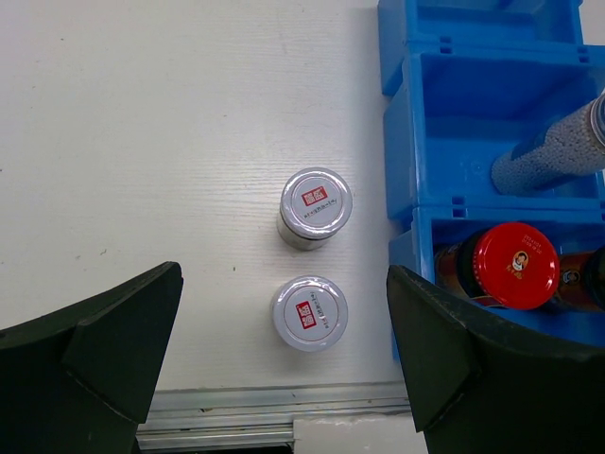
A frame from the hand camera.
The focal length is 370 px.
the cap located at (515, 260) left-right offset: 0.169 metres right
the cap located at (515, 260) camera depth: 0.275 metres
